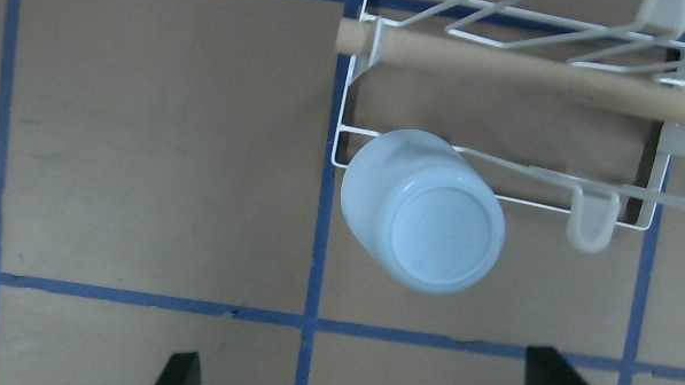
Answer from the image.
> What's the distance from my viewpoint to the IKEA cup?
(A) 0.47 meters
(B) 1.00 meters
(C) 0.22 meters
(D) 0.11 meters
C
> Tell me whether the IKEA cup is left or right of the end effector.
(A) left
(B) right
B
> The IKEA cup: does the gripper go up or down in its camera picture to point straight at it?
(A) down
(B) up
B
